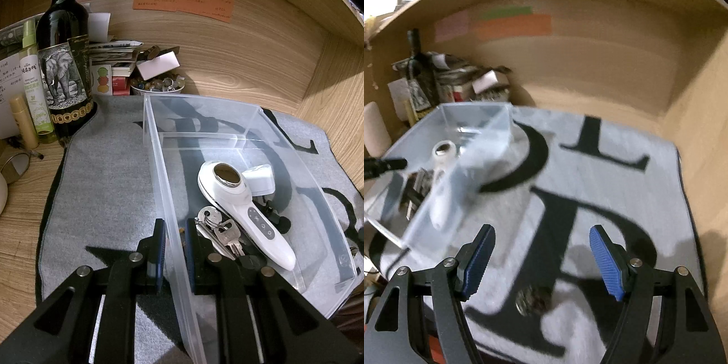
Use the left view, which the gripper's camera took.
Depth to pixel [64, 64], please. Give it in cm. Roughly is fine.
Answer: Somewhere near 12 cm.
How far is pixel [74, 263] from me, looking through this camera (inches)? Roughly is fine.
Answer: About 5 in.
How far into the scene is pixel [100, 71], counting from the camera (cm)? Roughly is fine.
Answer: 21 cm or so.
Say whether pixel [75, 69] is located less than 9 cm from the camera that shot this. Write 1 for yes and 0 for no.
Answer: 0
